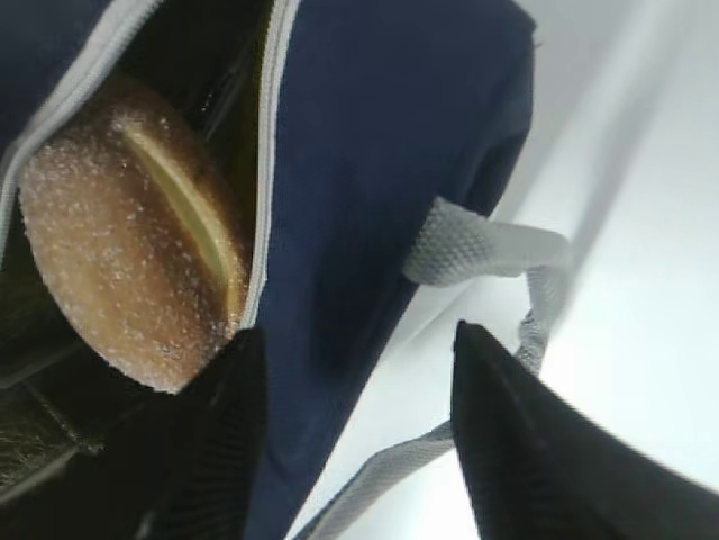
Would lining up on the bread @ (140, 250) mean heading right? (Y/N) N
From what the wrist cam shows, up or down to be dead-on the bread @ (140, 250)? up
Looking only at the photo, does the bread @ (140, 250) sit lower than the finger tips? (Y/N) N
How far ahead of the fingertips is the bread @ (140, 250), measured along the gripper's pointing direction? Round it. 3 cm
